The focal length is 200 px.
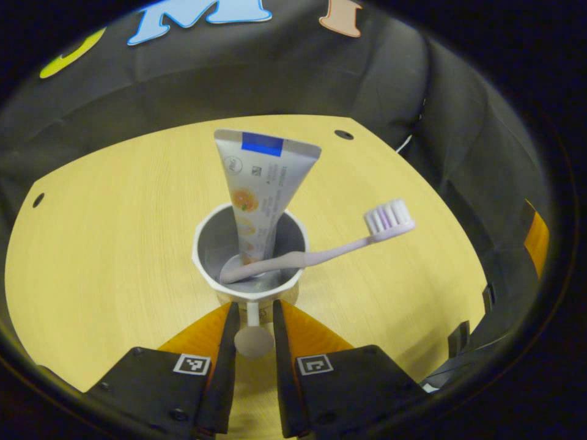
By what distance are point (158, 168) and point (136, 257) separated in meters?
0.21

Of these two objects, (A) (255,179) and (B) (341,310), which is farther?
(B) (341,310)

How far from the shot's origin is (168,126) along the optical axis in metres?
0.41

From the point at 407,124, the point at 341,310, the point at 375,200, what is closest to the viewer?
the point at 341,310

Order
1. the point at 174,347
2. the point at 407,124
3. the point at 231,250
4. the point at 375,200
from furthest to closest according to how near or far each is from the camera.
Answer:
the point at 407,124
the point at 375,200
the point at 231,250
the point at 174,347

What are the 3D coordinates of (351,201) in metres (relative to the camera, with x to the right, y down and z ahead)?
(0.103, -0.036, 0.331)

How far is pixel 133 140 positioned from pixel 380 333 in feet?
2.27

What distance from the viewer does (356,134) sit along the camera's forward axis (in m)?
0.51

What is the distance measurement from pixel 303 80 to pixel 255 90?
5.65 inches

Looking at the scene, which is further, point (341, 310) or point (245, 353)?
point (341, 310)

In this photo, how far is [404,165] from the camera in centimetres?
46.1

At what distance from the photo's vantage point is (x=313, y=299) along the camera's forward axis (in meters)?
0.22

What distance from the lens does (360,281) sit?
245mm

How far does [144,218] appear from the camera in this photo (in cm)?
23.2

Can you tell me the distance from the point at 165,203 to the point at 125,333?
23.0 centimetres

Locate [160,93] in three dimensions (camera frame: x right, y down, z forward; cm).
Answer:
(-31.3, -38.1, 30.9)

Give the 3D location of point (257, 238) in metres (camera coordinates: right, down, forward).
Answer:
(-0.023, 0.014, 0.127)

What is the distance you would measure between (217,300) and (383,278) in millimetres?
226

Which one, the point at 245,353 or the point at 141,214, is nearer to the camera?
the point at 245,353

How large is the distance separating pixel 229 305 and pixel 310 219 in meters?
0.19

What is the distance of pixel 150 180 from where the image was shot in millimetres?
277

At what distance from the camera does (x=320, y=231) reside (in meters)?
0.28

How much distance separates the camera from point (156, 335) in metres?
0.15
